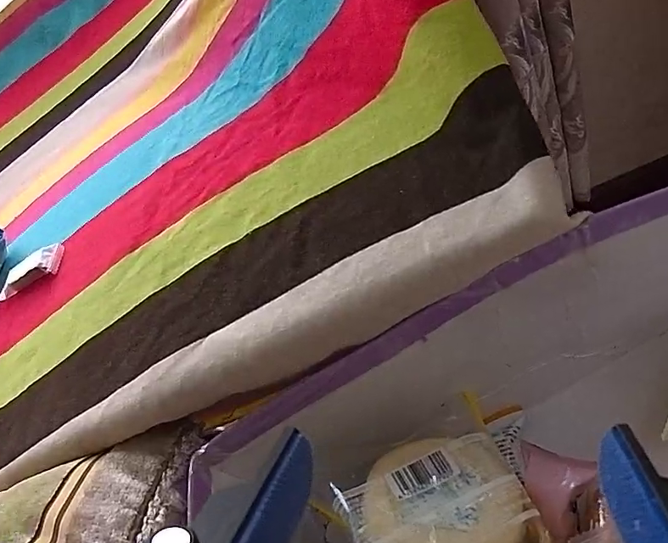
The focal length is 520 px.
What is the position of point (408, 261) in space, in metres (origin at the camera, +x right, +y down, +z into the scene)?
(0.027, -0.004, 0.189)

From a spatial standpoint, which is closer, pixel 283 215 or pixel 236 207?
pixel 283 215

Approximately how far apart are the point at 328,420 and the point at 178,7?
41.7 centimetres

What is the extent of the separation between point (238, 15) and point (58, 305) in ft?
0.752

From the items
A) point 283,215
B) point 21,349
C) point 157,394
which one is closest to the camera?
point 157,394

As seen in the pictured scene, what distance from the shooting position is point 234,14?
350 millimetres

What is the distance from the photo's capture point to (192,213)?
0.273 m

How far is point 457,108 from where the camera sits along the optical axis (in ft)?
0.682

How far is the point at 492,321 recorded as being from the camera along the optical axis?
21.6 cm

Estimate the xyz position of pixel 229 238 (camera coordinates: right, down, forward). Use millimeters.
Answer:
(-50, -16, 245)

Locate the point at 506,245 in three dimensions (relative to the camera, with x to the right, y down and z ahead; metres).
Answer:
(0.061, -0.010, 0.180)

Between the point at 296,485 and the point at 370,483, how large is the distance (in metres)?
0.115

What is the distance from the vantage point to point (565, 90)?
2.022 ft

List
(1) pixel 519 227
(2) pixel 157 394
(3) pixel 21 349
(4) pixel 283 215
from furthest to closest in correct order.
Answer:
(3) pixel 21 349 → (4) pixel 283 215 → (2) pixel 157 394 → (1) pixel 519 227

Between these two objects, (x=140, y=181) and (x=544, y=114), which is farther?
(x=544, y=114)

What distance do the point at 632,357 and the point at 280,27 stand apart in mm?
295

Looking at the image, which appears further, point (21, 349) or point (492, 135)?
point (21, 349)

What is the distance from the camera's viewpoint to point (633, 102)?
67.3 cm

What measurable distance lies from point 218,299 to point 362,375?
71 mm

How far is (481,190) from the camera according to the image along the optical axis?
19.3cm

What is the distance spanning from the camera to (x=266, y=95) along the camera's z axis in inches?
12.04

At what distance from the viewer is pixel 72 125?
1.595ft

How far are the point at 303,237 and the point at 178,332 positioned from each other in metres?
0.069
